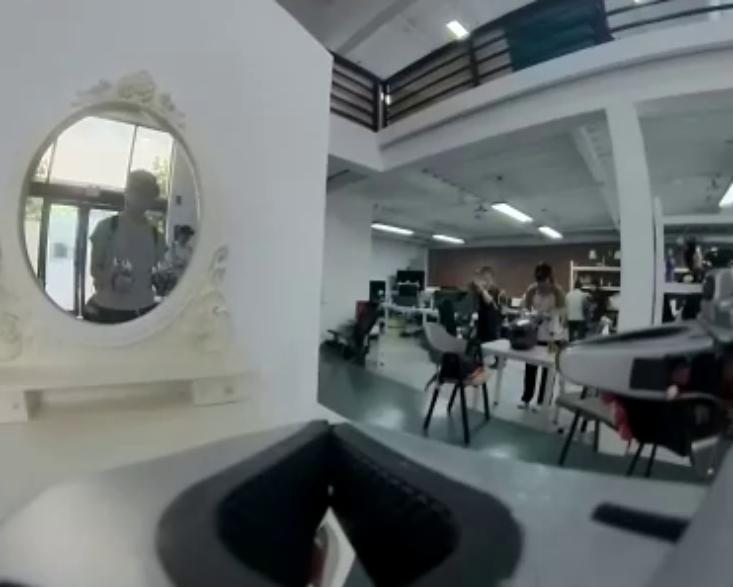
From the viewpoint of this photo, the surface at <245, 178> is 0.8 m away.
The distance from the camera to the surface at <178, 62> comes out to 0.6 m.
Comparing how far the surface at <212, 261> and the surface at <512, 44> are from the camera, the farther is the surface at <512, 44>.
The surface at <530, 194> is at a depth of 4.6 m.
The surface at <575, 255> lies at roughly 5.6 m from the camera.
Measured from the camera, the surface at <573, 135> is 2.4 m away.
